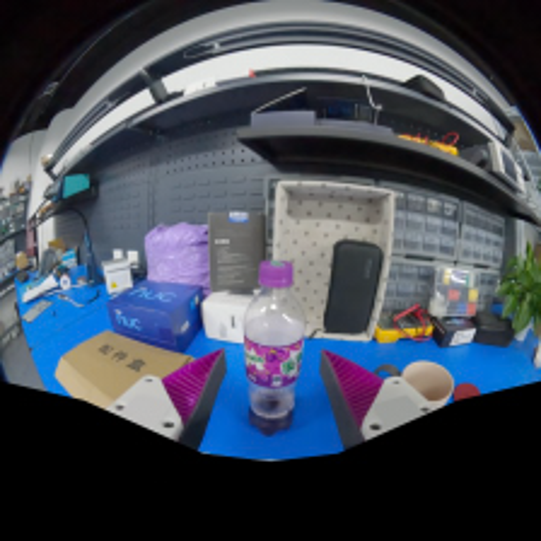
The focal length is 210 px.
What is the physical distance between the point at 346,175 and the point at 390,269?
0.33 meters

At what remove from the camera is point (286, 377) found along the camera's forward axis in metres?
0.19

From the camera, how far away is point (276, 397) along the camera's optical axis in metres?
0.20

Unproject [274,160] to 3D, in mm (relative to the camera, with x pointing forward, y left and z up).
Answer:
(595, -9, 338)

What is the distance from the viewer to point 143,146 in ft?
2.39

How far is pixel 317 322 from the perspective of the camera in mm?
529

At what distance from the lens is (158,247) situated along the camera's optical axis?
20.93 inches

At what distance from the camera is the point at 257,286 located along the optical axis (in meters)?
0.53

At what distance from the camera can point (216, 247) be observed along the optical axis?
0.49m

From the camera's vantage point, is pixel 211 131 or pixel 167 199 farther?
pixel 167 199

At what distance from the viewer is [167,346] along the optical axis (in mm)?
378

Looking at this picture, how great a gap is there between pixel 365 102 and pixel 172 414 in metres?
0.66

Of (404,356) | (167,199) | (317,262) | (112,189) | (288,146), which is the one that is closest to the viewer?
(404,356)

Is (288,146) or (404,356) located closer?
(404,356)

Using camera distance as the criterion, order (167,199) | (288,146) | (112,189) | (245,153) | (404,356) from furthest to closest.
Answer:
(112,189) → (167,199) → (245,153) → (288,146) → (404,356)

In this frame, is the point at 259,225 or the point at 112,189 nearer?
the point at 259,225

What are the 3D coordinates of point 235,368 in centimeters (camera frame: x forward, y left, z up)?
(37.2, 6.9, -19.0)

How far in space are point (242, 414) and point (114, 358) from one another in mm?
233

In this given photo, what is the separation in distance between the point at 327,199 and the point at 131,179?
911mm

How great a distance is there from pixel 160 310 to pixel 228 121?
678mm

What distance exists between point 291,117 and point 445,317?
2.106 ft

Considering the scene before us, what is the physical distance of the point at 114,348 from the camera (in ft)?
0.93

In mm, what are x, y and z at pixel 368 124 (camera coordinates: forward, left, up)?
(368, -229, 343)
